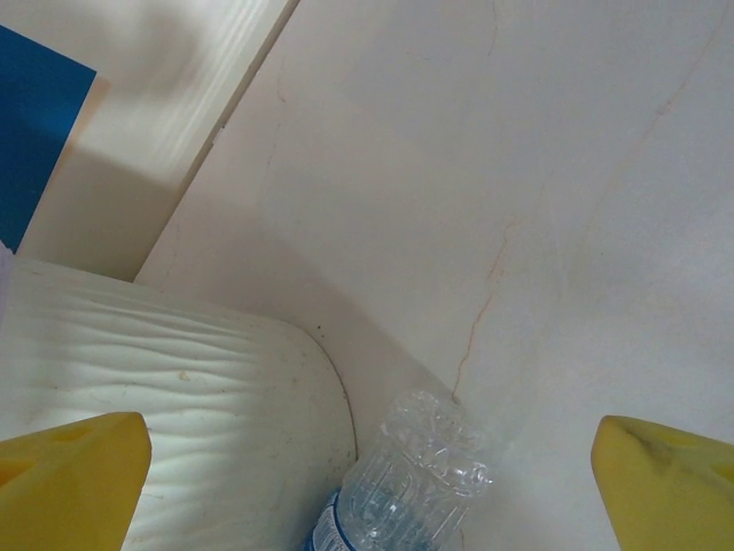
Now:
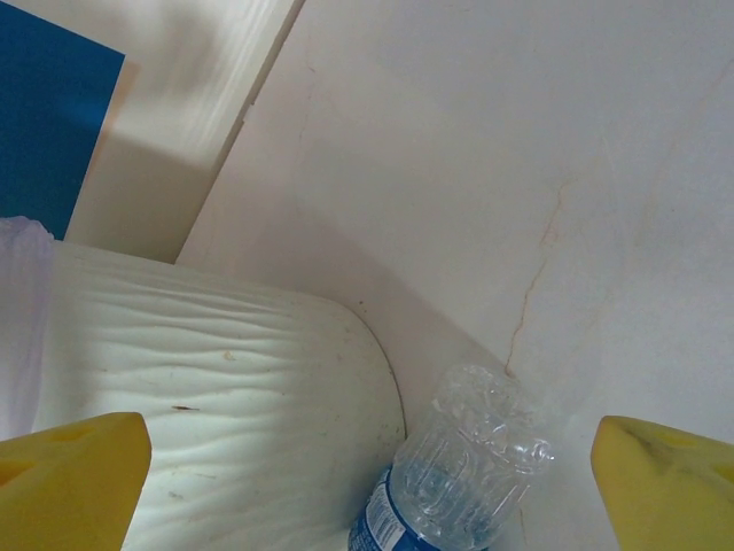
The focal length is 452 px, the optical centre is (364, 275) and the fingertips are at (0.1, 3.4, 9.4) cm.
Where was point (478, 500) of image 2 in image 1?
[419, 522]
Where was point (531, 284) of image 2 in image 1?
[478, 316]
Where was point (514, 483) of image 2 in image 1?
[454, 505]
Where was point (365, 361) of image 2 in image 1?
[319, 384]
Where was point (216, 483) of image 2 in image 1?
[163, 504]
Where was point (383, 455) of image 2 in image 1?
[333, 477]
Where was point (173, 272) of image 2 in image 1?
[134, 291]
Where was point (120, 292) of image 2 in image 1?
[78, 309]
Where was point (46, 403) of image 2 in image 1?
out of view
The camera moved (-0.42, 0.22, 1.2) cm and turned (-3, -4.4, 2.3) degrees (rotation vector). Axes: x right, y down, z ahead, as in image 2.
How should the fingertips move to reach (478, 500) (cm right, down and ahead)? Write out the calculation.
Same point in image 1: (419, 522)
Lens distortion: small
With the camera's turn undone = (419, 522) rotated by (3, 4.4, -2.3) degrees = (462, 492)
Shift in x = 462 − 478 = -16 px
Pixels from centre = 462 − 364 = 98 px
Depth = (focal length × move right − pixels from centre × move ahead) ÷ shift = (452 × (-0.42) − 98 × 1.2) ÷ (-16) = (-189.84 − 117.6) ÷ (-16) = -307.44 ÷ (-16) = 19.2 cm
Right of the camera ≈ 4.9 cm
Down from the camera ≈ 9.7 cm
Offset = (right, down, depth) − fingertips = (4.9, 9.7, 19.2) − (0.1, 3.4, 9.4) = (4.8, 6.3, 9.8) cm
Between the fingers? no
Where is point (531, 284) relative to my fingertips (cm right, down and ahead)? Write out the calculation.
Same point in image 1: (478, 316)
Lens distortion: small
With the camera's turn undone = (478, 316) rotated by (3, 4.4, -2.3) degrees = (516, 287)
Shift in x = 516 − 531 = -15 px
Pixels from centre = 516 − 364 = 152 px
Depth = (focal length × move right − pixels from centre × move ahead) ÷ shift = (452 × (-0.42) − 152 × 1.2) ÷ (-15) = (-189.84 − 182.4) ÷ (-15) = -372.24 ÷ (-15) = 24.8 cm
Right of the camera = (x − centre x) × depth ÷ focal length = (531 − 364) × 24.8 ÷ 452 = 9.2 cm
Down from the camera = (y − centre y) × depth ÷ focal length = (284 − 275) × 24.8 ÷ 452 = 0.5 cm
Offset = (right, down, depth) − fingertips = (9.2, 0.5, 24.8) − (0.1, 3.4, 9.4) = (9.1, -2.9, 15.4) cm
Between the fingers? no
